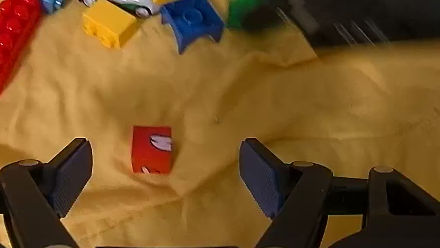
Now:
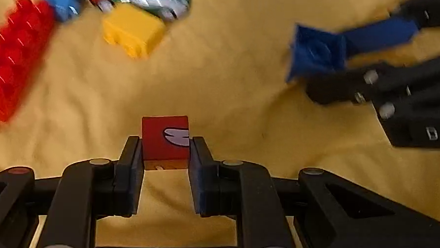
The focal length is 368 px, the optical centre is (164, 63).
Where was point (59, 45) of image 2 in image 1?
[44, 33]
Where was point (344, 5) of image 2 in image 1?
hidden
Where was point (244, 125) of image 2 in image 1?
[200, 112]
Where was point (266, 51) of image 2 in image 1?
[227, 48]
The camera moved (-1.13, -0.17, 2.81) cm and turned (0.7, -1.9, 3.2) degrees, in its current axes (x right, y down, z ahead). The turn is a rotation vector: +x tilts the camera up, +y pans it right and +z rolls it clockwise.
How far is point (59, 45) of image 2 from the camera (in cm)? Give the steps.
Same point in image 1: (44, 33)
Lens distortion: too large to triangulate
Estimated depth ≈ 20.8 cm
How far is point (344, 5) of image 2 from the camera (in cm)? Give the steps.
Same point in image 1: hidden, so can't triangulate
Estimated depth ≈ 23.9 cm
